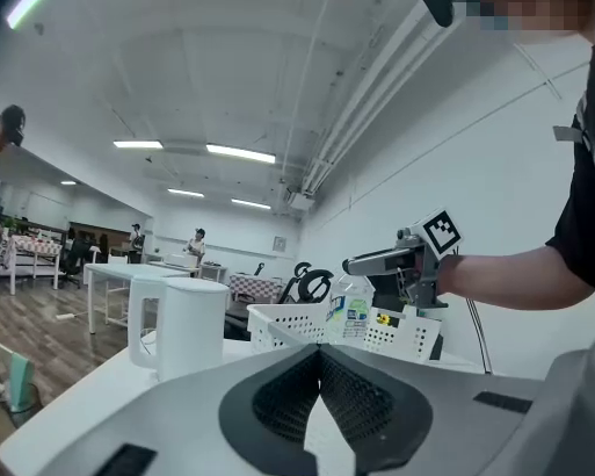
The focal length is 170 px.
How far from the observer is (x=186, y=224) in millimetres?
5826

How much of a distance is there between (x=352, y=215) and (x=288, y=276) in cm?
412.4

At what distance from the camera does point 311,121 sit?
2888mm

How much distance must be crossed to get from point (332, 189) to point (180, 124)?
3654mm

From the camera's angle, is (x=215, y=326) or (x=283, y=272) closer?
(x=215, y=326)

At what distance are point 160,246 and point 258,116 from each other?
551.6 centimetres

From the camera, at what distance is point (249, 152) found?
9.445 feet

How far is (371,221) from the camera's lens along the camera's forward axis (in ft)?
6.401

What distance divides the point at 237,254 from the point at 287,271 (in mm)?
1857

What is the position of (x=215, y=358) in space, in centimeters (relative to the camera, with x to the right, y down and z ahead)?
(-17.8, 24.3, 30.1)

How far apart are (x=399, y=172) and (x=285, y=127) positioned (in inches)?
99.79

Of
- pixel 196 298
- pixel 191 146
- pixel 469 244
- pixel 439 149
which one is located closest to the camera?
pixel 196 298

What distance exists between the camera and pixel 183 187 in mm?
5452

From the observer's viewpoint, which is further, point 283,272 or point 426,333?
point 283,272

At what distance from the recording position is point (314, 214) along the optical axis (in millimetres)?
4949

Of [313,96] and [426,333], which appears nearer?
[426,333]

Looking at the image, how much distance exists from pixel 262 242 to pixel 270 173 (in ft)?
7.797

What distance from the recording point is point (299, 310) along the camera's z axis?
1.145ft

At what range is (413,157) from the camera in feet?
4.557

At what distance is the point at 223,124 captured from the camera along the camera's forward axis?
3.276 m

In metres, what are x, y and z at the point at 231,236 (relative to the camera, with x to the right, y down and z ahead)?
(-2.316, -0.086, 6.054)

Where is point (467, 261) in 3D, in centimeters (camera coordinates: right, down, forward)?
(27.4, 3.1, 20.7)

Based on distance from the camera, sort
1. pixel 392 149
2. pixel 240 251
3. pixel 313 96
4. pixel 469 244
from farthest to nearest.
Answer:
pixel 240 251
pixel 313 96
pixel 392 149
pixel 469 244
